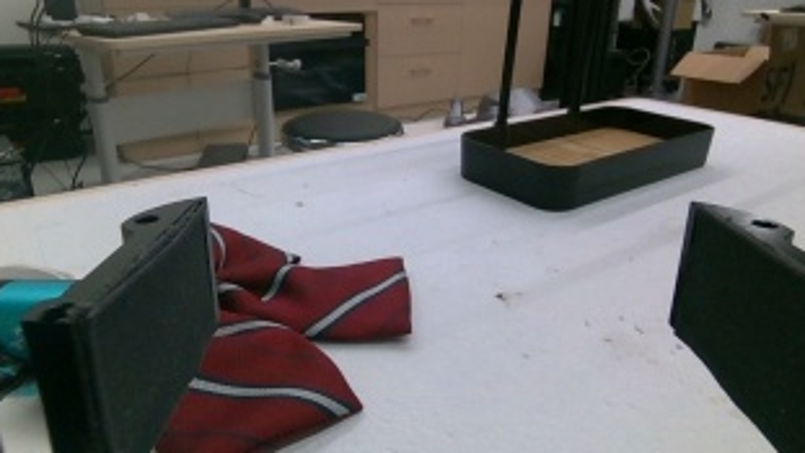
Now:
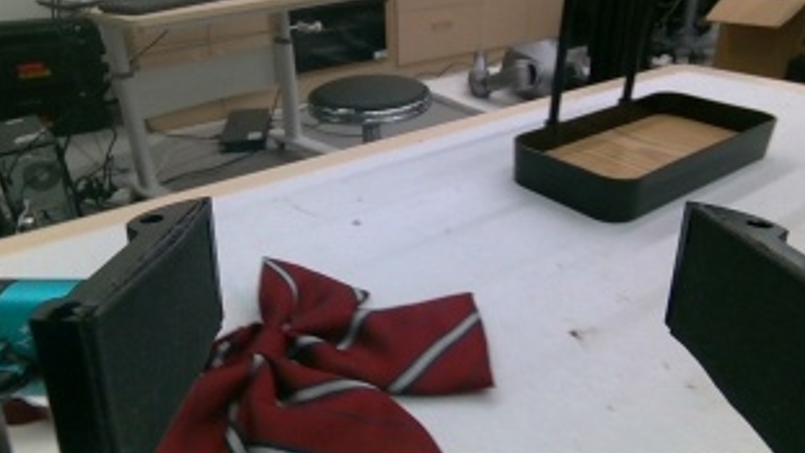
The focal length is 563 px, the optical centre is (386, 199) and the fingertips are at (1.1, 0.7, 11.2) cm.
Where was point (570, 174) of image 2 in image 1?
[513, 165]
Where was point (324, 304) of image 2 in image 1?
[252, 261]
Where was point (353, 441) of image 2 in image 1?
[257, 369]
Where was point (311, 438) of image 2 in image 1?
[218, 367]
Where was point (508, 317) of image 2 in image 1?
[437, 281]
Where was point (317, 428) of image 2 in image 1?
[225, 359]
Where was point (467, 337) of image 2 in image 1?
[389, 292]
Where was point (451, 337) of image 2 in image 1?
[373, 291]
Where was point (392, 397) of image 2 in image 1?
[307, 339]
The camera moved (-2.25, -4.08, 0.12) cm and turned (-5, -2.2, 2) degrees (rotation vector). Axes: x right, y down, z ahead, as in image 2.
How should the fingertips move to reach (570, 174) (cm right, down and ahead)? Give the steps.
Match in image 1: (513, 165)
Lens distortion: small
Without the rotation = (513, 165) rotated by (5, 2.2, -2) degrees = (535, 110)
Disparity in y = 110 - 174 = -64 px
Pixels from centre = 110 - 199 = -89 px
Depth = (focal length * move down - pixels from centre * move ahead) / disparity = (563 * (-4.08) - (-89) * 0.12) / (-64) = (-2297.04 - (-10.68)) / (-64) = -2286.36 / (-64) = 35.7 cm
Right of the camera = (x - centre x) * depth / focal length = (570 - 386) * 35.7 / 563 = 11.7 cm
Down from the camera = (y - centre y) * depth / focal length = (174 - 199) * 35.7 / 563 = -1.6 cm
Offset = (right, down, depth) - fingertips = (11.7, -1.6, 35.7) - (1.1, 0.7, 11.2) = (10.6, -2.3, 24.5) cm
If I closed now, would that point be between the fingertips? no
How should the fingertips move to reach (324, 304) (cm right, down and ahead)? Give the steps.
Match in image 1: (252, 261)
Lens distortion: small
Without the rotation = (252, 261) rotated by (5, 2.2, -2) degrees = (277, 216)
Disparity in y = 216 - 304 = -88 px
Pixels from centre = 216 - 199 = 17 px
Depth = (focal length * move down - pixels from centre * move ahead) / disparity = (563 * (-4.08) - 17 * 0.12) / (-88) = (-2297.04 - 2.04) / (-88) = -2299.08 / (-88) = 26.1 cm
Right of the camera = (x - centre x) * depth / focal length = (324 - 386) * 26.1 / 563 = -2.9 cm
Down from the camera = (y - centre y) * depth / focal length = (304 - 199) * 26.1 / 563 = 4.9 cm
Offset = (right, down, depth) - fingertips = (-2.9, 4.9, 26.1) - (1.1, 0.7, 11.2) = (-4.0, 4.2, 14.9) cm
If I closed now, would that point be between the fingertips? no
